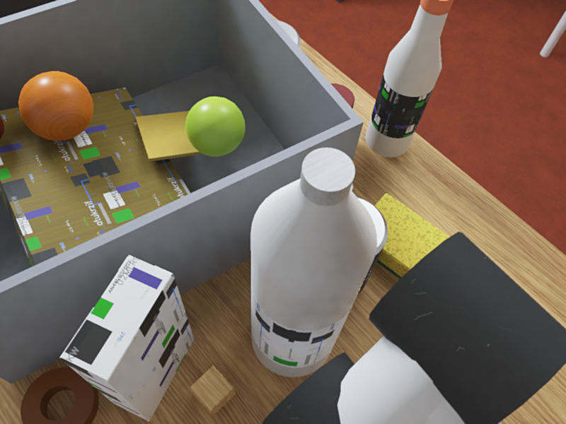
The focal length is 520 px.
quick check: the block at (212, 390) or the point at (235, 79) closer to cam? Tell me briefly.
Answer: the block at (212, 390)
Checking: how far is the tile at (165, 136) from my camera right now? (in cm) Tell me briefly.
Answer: Its depth is about 60.5 cm.
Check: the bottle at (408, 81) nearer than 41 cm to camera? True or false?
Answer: False
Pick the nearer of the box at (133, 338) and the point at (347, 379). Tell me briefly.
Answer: the point at (347, 379)
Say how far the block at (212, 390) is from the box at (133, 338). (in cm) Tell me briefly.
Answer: It's about 15.0 cm.
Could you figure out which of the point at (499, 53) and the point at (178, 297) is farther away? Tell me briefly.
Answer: Farther: the point at (499, 53)
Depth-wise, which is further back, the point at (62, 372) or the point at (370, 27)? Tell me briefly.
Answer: The point at (370, 27), I'd say.
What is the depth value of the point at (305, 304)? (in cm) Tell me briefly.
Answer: 35.9 cm, roughly.
